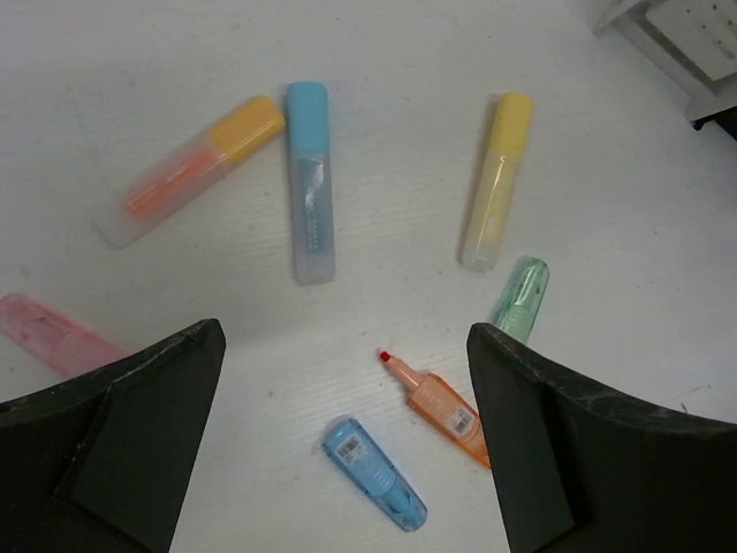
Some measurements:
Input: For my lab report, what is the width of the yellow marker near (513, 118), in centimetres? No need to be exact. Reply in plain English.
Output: Around 2 cm, I'd say.
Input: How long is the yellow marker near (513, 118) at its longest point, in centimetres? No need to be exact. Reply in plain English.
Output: It comes to about 12 cm.
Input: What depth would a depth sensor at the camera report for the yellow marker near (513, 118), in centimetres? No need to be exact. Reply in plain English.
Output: Roughly 30 cm.
